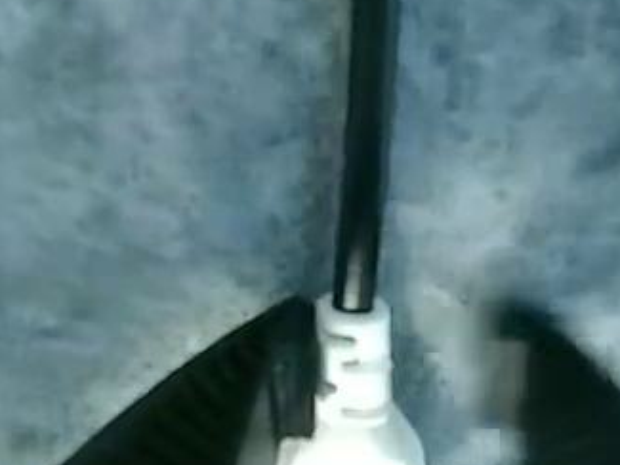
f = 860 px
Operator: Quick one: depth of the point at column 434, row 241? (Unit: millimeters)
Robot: 112 millimeters
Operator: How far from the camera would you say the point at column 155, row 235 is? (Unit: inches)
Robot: 4.7 inches
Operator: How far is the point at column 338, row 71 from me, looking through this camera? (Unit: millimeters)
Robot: 104 millimeters
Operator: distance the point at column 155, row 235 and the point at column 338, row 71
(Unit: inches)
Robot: 1.4 inches
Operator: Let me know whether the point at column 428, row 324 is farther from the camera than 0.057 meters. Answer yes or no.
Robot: yes
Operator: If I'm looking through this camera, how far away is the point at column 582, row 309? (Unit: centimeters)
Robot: 11.6 centimeters
